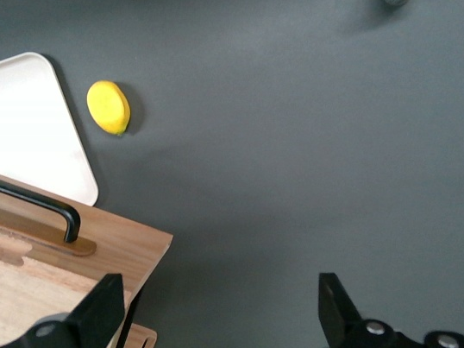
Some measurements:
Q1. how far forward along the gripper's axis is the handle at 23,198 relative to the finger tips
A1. around 13.1 cm

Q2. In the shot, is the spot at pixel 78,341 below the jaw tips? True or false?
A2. true

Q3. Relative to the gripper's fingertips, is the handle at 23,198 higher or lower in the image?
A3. higher

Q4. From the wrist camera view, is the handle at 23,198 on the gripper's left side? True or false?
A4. true

